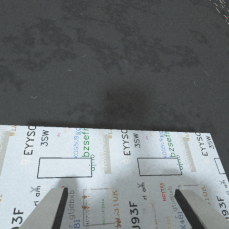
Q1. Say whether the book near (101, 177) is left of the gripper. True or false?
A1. True.

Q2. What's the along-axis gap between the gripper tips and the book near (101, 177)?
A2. 1.7 cm.

